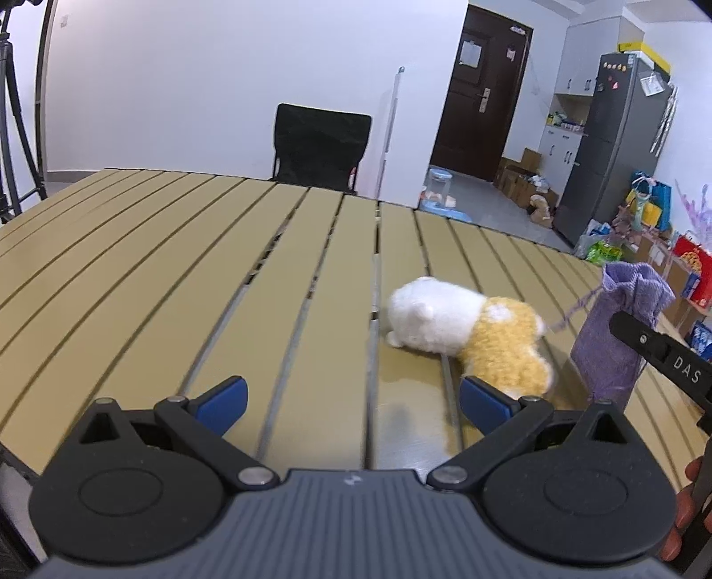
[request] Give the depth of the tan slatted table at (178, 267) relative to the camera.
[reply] Its depth is about 28.8 centimeters.
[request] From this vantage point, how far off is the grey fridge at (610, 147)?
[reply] It's 176.4 centimeters away.
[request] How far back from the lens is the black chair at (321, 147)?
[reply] It's about 113.1 centimeters away.
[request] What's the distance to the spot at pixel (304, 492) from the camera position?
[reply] It's 5.4 centimeters away.
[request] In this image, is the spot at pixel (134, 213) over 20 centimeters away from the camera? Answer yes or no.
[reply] yes
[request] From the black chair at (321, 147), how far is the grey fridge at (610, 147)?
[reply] They're about 223.7 centimeters apart.
